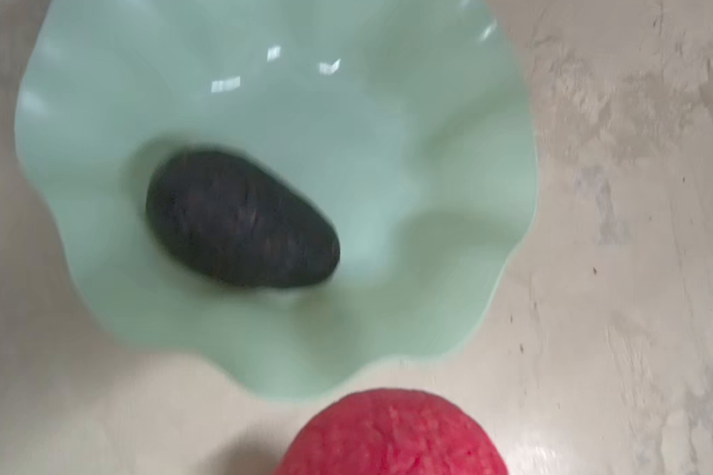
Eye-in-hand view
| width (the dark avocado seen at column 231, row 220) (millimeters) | 53 |
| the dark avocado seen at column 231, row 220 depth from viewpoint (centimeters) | 19.2 |
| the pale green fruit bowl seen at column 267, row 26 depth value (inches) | 9.7 |
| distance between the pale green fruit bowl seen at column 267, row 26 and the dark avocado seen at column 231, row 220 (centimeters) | 11.7 |
